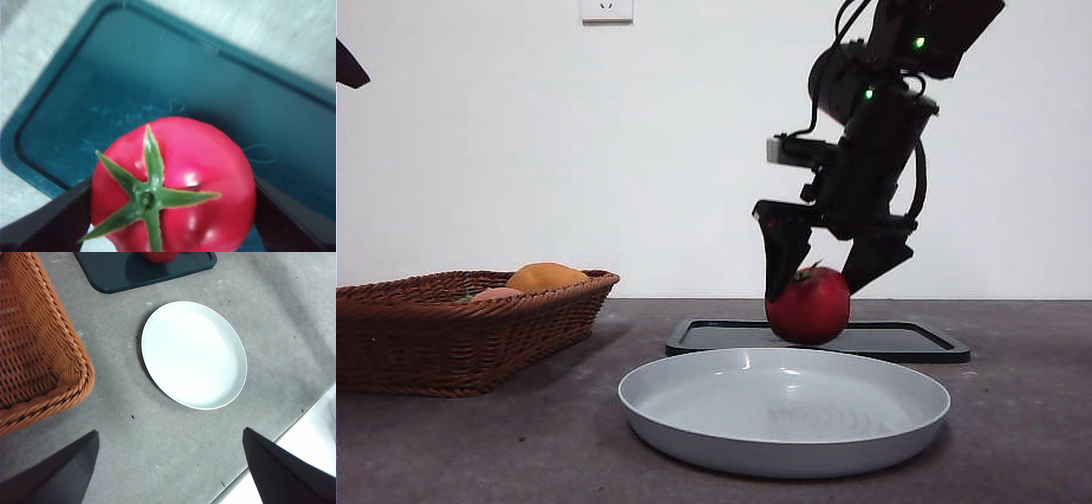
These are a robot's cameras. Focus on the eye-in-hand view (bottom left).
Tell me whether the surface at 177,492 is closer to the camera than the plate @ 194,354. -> Yes.
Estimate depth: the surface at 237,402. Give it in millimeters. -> 400
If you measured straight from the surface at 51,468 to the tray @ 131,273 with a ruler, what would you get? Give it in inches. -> 14.9
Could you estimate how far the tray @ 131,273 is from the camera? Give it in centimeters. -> 40.1
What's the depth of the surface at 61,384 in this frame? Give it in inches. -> 11.2
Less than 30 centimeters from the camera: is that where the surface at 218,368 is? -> No.
